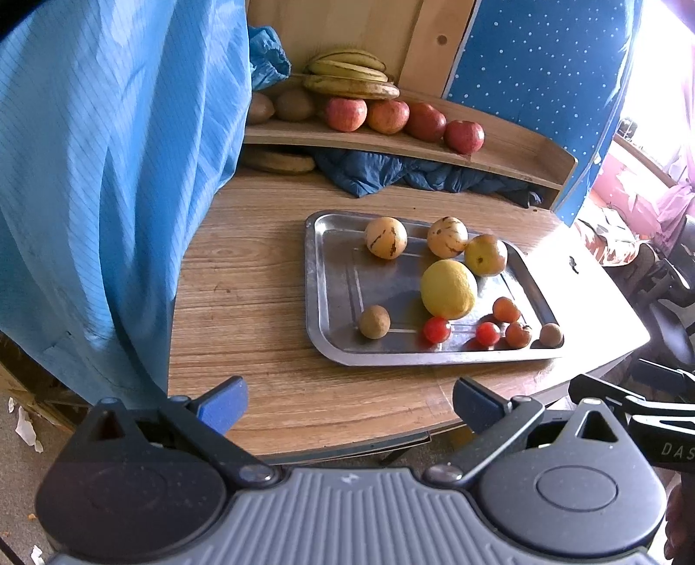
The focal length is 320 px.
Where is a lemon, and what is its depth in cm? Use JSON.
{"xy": [447, 285], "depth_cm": 27.7}
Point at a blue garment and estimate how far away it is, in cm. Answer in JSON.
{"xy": [124, 101], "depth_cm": 15.2}
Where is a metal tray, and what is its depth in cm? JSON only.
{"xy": [346, 279], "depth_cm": 31.7}
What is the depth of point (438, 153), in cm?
45.2
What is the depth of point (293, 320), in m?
0.270
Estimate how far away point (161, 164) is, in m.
0.230
